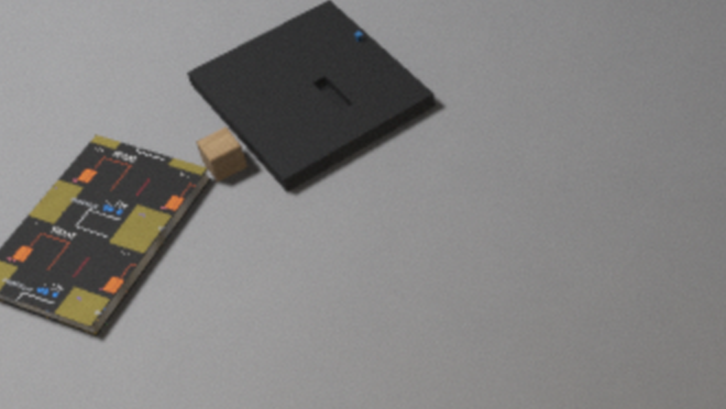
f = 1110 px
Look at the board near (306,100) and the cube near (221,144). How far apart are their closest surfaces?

1.1 centimetres.

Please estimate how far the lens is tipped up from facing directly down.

40°.

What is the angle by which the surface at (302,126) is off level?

0°.

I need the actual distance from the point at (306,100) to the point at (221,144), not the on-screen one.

9.6 centimetres.

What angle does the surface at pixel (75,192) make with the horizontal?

0°.

